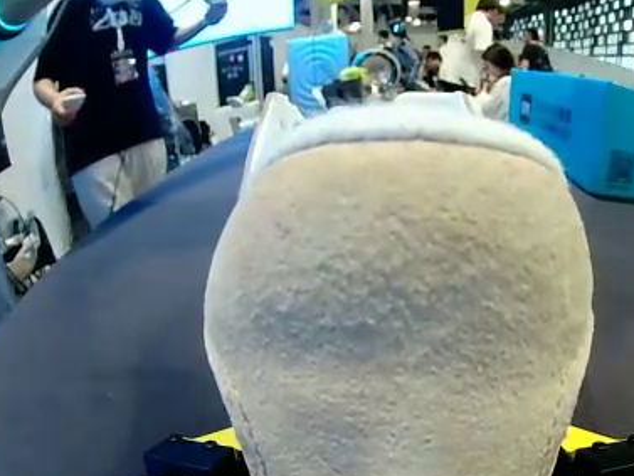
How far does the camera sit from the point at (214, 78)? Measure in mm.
I'd say 4435 millimeters.
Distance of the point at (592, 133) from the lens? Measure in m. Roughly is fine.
Its depth is about 0.31 meters.
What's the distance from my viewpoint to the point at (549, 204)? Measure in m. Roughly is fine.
Maybe 0.05 meters.
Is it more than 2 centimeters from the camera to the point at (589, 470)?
Yes.
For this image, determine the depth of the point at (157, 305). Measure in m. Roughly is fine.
Depth: 0.23 meters.
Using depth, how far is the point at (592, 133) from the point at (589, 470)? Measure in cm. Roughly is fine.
Roughly 40 centimeters in a straight line.
